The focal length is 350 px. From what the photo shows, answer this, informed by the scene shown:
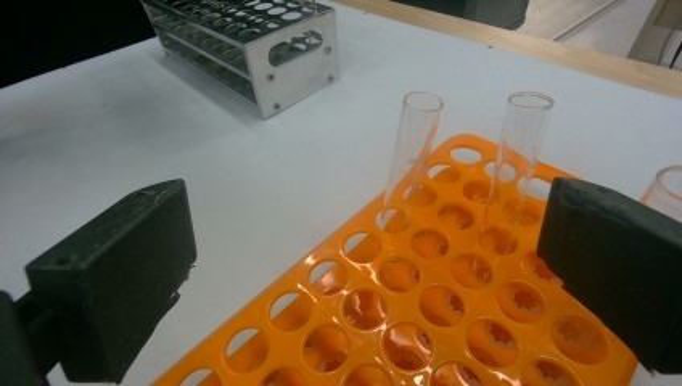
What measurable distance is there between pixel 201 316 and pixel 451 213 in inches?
5.97

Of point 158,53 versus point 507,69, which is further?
point 158,53

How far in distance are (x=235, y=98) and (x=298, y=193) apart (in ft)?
0.543

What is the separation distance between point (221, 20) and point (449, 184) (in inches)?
10.77

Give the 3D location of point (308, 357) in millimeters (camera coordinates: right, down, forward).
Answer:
(-13, 64, 136)

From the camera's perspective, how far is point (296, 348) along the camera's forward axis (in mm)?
136

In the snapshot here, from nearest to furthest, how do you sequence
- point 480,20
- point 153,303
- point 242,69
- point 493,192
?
point 153,303 < point 493,192 < point 242,69 < point 480,20

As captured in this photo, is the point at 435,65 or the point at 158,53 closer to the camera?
the point at 435,65

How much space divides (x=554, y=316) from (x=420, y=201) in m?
0.079

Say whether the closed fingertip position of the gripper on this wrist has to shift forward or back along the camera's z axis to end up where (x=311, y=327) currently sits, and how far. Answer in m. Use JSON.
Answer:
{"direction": "forward", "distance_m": 0.029}

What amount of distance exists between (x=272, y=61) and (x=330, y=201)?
0.501 ft

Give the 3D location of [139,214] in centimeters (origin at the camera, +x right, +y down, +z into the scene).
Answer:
(-3.9, 0.4, 6.8)

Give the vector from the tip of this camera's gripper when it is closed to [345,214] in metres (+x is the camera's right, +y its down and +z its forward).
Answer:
(-0.006, 0.009, 0.134)

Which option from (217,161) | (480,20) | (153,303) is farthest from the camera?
(480,20)

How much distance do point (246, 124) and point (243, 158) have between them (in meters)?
0.051

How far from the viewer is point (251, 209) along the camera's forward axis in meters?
0.257

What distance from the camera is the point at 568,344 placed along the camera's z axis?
0.130m

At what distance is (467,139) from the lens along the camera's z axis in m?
0.217

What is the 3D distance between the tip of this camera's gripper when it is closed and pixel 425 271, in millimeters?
58

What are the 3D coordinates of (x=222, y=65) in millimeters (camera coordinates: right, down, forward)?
(-122, -133, 362)

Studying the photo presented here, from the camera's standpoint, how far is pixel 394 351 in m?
0.135

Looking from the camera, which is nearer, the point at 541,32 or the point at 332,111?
the point at 332,111

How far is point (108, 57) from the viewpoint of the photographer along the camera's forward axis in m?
0.479

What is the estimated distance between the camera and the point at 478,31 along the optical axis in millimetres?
483

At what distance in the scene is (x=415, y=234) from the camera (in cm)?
17.1

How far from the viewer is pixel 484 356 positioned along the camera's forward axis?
13.2 centimetres

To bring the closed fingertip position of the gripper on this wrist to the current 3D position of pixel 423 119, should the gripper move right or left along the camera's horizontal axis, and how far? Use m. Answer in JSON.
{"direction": "right", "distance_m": 0.022}
